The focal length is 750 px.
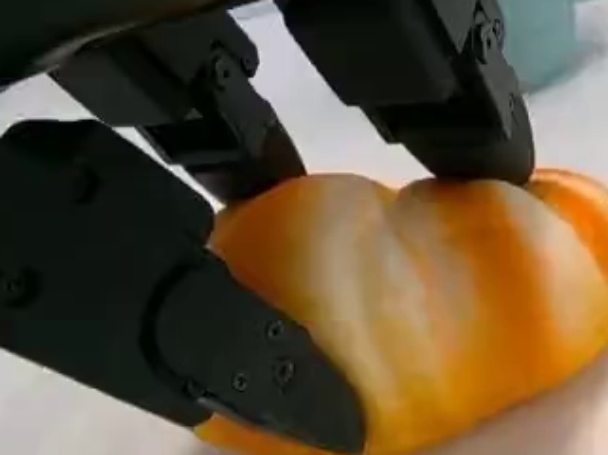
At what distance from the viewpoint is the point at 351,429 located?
131 millimetres

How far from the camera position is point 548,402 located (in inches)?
6.02

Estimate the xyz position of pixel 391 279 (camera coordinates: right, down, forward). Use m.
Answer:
(0.016, 0.009, 0.137)

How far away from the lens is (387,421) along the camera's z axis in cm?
13.7

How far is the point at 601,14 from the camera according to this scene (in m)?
0.32

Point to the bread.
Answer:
[434, 291]

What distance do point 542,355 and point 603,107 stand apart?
0.439 ft

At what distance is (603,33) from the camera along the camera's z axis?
297mm

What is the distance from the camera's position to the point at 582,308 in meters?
0.15

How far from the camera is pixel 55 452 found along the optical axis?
0.20m

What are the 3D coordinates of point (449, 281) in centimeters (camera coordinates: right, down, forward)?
(2.7, 1.0, 14.0)

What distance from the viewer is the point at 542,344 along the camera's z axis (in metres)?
0.14
